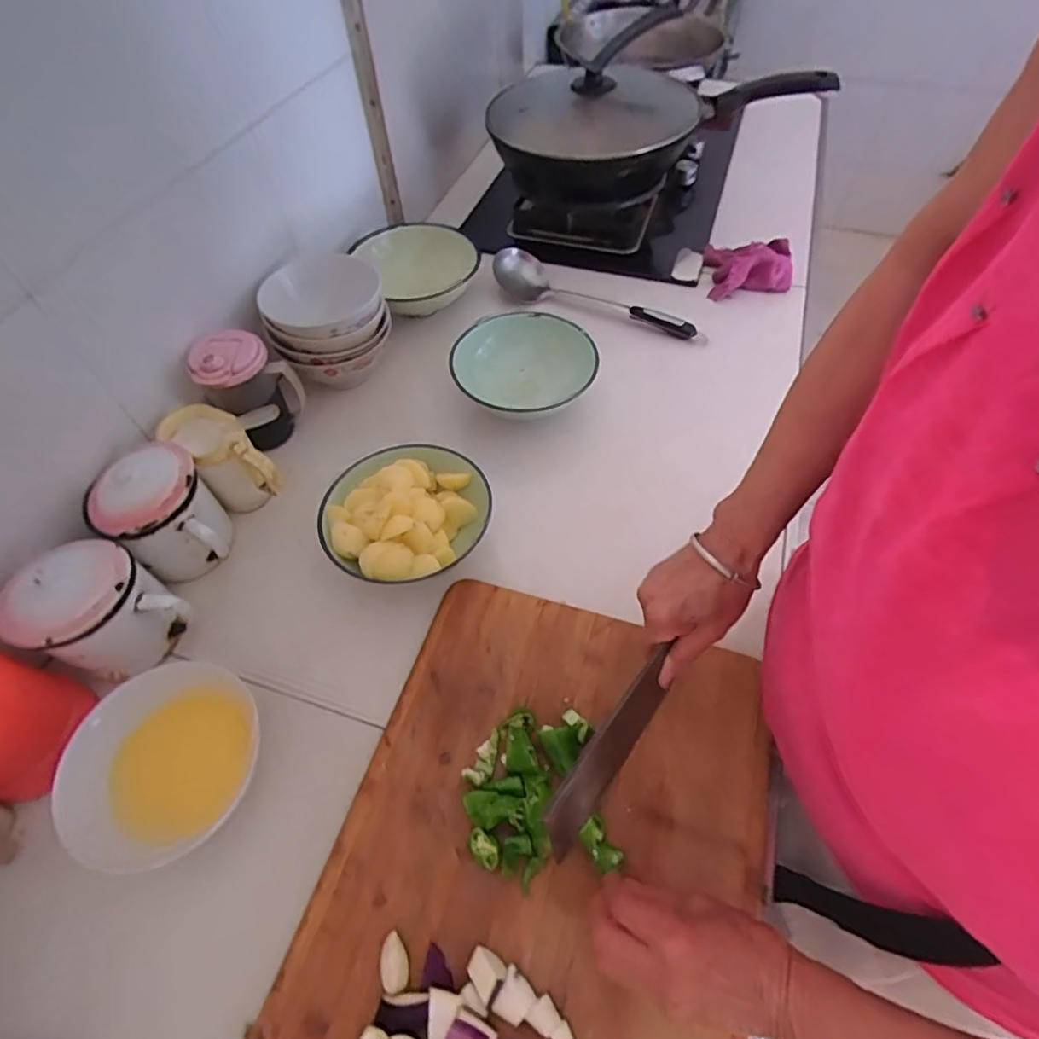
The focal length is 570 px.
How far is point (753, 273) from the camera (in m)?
0.862
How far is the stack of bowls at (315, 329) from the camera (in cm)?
75.4
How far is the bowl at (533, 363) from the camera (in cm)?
72.8
